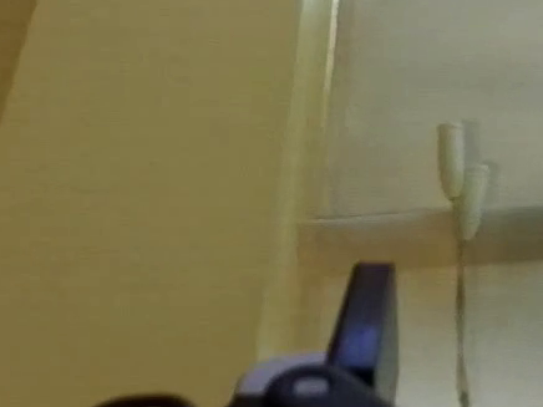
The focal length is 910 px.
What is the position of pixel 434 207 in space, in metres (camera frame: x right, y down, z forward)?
(0.062, 0.002, 0.345)

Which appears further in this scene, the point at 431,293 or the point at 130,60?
the point at 130,60

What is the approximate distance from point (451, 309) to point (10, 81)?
11.10 inches

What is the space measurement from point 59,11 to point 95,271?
0.556 ft

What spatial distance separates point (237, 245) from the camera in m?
0.384

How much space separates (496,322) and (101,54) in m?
0.257

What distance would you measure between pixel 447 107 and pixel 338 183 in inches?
2.20

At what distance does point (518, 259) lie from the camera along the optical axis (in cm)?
32.3

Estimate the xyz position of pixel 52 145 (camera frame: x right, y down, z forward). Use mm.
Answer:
(-99, -28, 459)

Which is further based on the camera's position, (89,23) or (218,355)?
(89,23)

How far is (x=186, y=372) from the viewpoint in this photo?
36.4 cm

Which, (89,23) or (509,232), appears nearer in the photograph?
(509,232)

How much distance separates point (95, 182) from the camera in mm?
435

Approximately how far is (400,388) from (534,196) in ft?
0.290

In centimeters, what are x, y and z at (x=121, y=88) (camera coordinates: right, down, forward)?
(-6.9, -5.5, 46.2)

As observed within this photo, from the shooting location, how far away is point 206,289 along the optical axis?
1.247 feet

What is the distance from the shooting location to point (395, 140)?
379 millimetres

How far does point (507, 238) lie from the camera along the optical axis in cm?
32.7

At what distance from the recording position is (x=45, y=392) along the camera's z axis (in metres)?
0.387

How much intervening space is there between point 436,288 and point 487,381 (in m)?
0.041

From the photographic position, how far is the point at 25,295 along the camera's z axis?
0.417 meters
